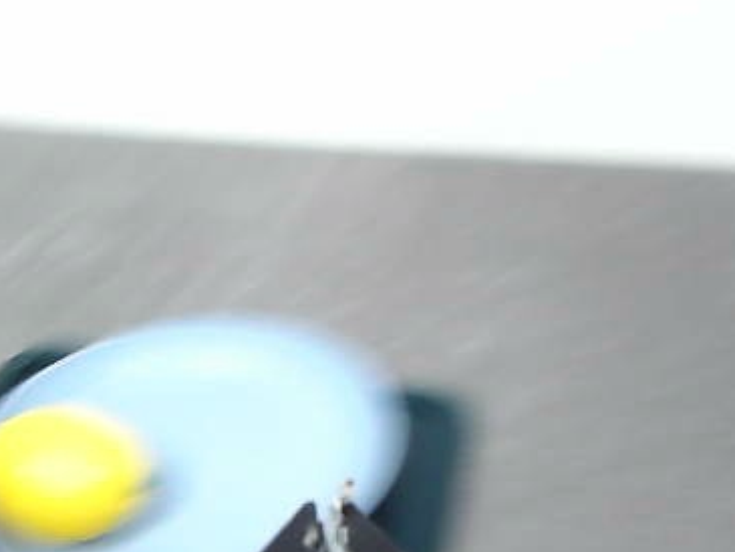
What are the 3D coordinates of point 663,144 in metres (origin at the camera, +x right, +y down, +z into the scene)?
(0.231, -0.102, 0.735)

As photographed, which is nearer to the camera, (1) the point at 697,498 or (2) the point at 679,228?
(1) the point at 697,498

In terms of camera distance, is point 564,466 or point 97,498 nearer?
point 97,498

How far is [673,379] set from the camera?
501 mm

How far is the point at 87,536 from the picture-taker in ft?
1.224

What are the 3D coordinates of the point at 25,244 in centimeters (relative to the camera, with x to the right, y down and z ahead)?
(-24.2, -2.2, 63.9)

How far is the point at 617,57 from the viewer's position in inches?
27.90

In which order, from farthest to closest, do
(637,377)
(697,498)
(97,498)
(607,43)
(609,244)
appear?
1. (607,43)
2. (609,244)
3. (637,377)
4. (697,498)
5. (97,498)

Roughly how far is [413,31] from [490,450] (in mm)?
391

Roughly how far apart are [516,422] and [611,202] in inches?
10.33

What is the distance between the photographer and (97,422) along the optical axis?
15.18 inches

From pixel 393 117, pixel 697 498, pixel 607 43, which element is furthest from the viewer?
pixel 393 117

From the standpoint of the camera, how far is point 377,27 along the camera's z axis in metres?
0.731

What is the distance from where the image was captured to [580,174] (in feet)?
2.355

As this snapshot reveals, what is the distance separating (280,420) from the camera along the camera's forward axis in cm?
45.4

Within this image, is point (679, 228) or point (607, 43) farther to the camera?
point (607, 43)

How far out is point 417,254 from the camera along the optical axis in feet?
2.036

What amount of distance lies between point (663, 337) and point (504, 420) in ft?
0.406

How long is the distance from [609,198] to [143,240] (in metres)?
0.340

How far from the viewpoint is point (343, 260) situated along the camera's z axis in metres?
0.617

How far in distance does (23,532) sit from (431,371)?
0.235 metres

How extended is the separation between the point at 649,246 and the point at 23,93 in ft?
1.827

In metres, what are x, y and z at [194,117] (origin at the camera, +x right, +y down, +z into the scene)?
(-0.152, -0.138, 0.803)
